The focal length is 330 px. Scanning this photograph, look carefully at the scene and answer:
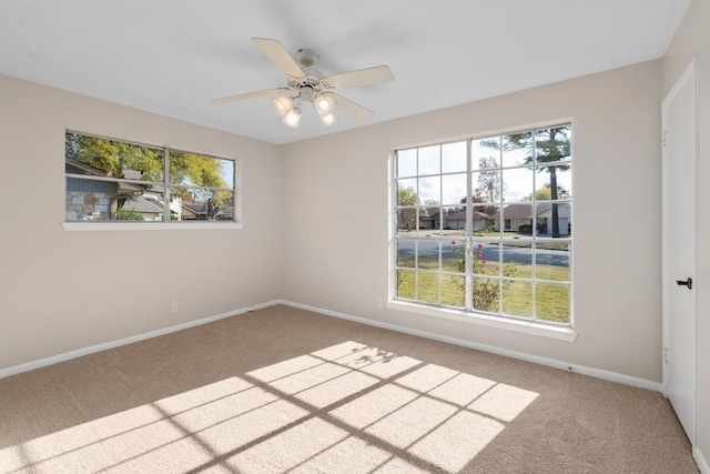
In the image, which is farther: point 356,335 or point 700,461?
point 356,335

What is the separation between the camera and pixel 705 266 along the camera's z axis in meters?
1.72

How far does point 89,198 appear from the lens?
11.1ft

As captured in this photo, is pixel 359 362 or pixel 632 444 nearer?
pixel 632 444

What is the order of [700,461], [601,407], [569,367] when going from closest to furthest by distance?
[700,461] < [601,407] < [569,367]

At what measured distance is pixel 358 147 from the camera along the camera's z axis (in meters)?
4.33

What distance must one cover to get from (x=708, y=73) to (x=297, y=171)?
4320mm

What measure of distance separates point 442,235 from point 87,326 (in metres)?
3.87

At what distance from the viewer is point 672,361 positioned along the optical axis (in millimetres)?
2301

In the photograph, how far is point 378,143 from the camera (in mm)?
4145

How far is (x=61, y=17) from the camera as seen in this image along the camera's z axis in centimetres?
206

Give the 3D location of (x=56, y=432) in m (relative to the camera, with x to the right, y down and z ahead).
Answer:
(-1.89, 1.23, 2.06)

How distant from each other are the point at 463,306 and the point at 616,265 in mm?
1455

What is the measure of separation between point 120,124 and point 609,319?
510 centimetres

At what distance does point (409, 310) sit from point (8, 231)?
394 cm

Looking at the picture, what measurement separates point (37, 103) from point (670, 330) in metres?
5.56

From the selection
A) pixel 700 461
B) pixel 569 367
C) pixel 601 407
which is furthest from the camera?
pixel 569 367

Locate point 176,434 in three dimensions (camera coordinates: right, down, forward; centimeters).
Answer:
(-112, 125, 206)

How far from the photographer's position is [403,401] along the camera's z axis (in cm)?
245

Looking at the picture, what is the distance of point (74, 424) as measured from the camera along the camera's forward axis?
2.14 metres

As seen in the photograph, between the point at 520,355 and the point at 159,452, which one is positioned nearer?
the point at 159,452

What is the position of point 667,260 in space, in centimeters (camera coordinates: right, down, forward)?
(231, 17, 241)

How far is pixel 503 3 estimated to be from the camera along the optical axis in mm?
1924
